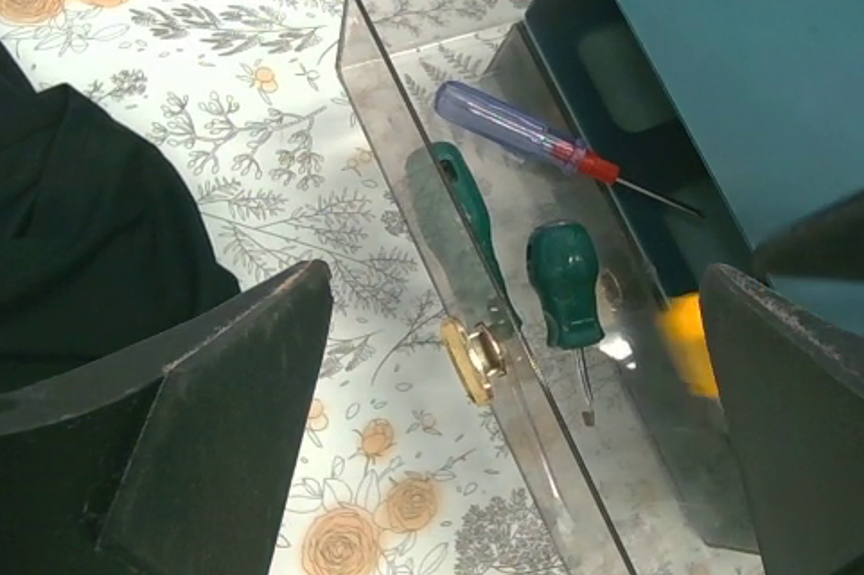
A person stands in front of the camera, facing it. Which of their hands, right or left, is farther from the teal box near (x=760, y=53)?
A. right
B. left
-> A
If the image were mistakenly rotated 180 degrees, which side of centre would the teal box near (x=760, y=53) land on, right or left?
A. right
B. left
-> B
